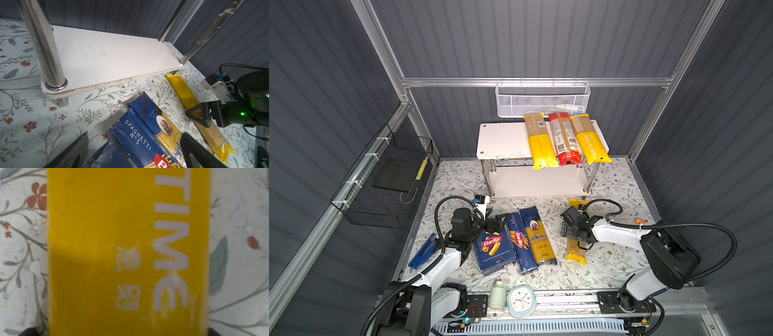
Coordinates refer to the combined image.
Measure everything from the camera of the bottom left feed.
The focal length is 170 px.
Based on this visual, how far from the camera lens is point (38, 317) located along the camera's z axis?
9.4 centimetres

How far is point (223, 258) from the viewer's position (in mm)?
101

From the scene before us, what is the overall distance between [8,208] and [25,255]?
27mm

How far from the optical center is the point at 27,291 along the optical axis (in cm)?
9.3

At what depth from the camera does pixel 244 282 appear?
0.338ft

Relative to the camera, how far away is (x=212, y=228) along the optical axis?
9.9 centimetres

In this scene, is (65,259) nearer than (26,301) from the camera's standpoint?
Yes

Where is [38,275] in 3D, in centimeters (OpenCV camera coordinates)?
(-5.6, 1.2, 9.2)

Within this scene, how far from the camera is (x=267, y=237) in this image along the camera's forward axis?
0.336ft

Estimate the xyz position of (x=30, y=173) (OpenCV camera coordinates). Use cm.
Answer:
(-6.0, -4.2, 8.8)

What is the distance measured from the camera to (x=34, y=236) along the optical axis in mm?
91

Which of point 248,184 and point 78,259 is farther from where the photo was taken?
point 248,184

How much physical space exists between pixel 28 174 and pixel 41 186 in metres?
0.01

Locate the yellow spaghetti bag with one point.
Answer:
(122, 214)

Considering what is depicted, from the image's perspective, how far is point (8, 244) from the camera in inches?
3.54

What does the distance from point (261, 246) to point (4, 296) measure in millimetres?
151

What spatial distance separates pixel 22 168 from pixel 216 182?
0.11 metres
